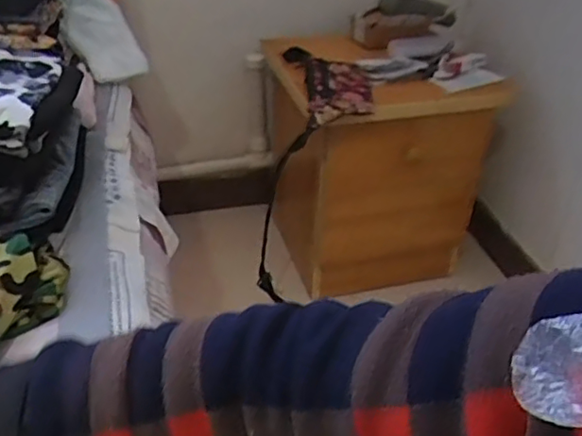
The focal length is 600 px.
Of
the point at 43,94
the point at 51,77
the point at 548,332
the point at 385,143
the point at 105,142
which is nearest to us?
the point at 548,332

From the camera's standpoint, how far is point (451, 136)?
1.134 meters

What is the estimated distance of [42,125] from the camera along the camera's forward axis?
2.224 ft

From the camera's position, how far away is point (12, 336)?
585 millimetres

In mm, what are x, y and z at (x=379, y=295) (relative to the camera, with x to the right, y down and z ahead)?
(197, 174, 1345)

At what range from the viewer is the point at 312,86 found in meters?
1.073

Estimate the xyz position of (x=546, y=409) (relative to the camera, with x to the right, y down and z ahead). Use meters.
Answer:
(0.079, 0.059, 0.186)

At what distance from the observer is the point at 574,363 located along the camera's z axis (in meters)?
0.185

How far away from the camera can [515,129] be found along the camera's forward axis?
1186 mm

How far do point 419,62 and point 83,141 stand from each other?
0.649m

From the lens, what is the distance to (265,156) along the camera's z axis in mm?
1486

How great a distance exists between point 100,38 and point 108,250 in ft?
1.757

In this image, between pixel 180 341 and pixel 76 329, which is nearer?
pixel 180 341

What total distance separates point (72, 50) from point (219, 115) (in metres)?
0.452

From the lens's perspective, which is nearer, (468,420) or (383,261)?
(468,420)

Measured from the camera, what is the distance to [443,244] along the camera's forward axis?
1.276 meters

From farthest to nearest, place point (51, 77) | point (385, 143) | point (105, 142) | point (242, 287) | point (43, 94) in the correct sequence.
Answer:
point (242, 287) → point (385, 143) → point (105, 142) → point (51, 77) → point (43, 94)

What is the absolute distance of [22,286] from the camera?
582 millimetres

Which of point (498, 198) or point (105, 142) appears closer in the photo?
point (105, 142)

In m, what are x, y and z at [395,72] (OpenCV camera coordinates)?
(0.196, -0.274, 1.134)

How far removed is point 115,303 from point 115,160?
0.294 metres

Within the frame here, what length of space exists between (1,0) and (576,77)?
36.77 inches

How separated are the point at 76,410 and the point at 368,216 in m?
0.883
